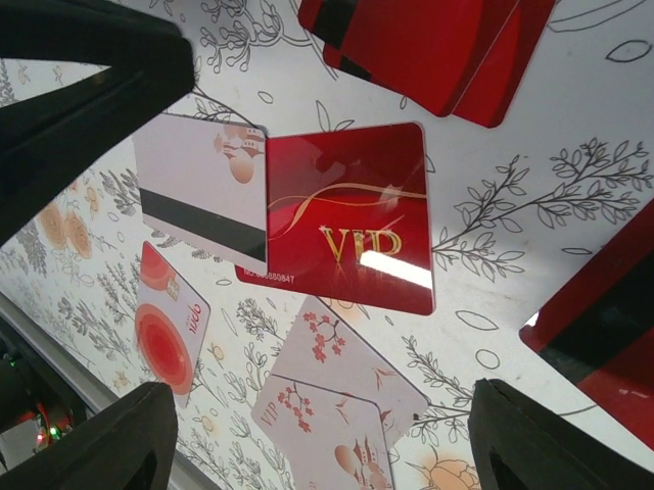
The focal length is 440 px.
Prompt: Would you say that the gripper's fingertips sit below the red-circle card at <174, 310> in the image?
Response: Yes.

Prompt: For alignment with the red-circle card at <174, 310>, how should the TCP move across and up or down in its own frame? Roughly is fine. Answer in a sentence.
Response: It's 8 cm left and 5 cm down in the gripper's frame.

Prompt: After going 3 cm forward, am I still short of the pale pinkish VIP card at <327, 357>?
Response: yes

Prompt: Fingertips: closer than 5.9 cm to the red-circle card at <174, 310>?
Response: no

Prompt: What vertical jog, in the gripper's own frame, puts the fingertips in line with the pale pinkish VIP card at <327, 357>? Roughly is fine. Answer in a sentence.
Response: It's 3 cm down in the gripper's frame.

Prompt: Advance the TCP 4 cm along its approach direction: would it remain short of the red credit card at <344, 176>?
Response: yes

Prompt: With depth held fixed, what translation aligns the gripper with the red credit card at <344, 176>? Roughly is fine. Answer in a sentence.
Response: Translate 0 cm right and 4 cm up.

